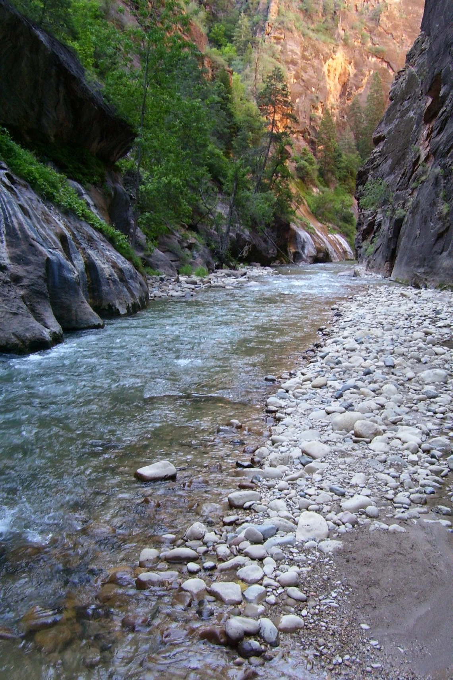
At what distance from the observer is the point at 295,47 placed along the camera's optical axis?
5681 centimetres

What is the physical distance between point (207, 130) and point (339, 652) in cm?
2444

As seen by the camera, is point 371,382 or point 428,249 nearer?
point 371,382

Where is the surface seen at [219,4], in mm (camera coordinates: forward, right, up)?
(57188, -902, 46195)

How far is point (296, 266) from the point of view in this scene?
32938 mm

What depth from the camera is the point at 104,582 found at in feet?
7.38

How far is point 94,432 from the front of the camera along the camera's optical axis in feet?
13.4

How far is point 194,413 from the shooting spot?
4.66 m

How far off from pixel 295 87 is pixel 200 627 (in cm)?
6507

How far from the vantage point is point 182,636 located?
1.91 m

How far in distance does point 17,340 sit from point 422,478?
5.88 metres

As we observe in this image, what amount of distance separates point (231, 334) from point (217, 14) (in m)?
66.0

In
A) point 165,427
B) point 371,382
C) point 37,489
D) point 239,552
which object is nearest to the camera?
point 239,552

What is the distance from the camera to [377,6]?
239 ft

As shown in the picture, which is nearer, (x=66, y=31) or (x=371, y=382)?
(x=371, y=382)

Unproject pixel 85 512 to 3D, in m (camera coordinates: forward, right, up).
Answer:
(2.86, -0.97, -1.19)

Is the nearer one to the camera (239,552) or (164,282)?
(239,552)

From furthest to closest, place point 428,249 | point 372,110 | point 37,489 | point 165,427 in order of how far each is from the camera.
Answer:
point 372,110 > point 428,249 > point 165,427 > point 37,489

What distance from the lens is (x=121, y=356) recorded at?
266 inches

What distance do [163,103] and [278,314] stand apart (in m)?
11.1

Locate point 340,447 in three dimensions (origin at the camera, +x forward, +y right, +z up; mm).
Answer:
(3693, 1012, -953)

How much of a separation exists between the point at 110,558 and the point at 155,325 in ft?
23.2

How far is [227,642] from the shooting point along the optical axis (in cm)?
187
